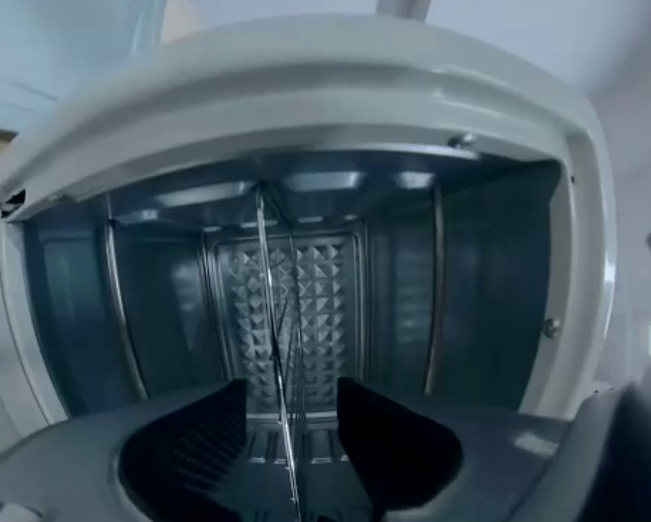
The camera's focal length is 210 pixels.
the surface at x=316, y=270 z distance from camera - 29.8 centimetres.
the surface at x=282, y=276 camera range - 28.7 centimetres.
line length the surface at x=282, y=276 to the surface at x=248, y=334 - 10.1 centimetres.
Distance (the surface at x=294, y=248, the surface at x=275, y=451) - 30.1 centimetres.
depth reading for the surface at x=294, y=248 - 29.0 centimetres.
Euclidean distance the surface at x=316, y=270 to the surface at x=360, y=232 - 8.1 centimetres.
the surface at x=233, y=339 z distance from camera - 28.3 centimetres.
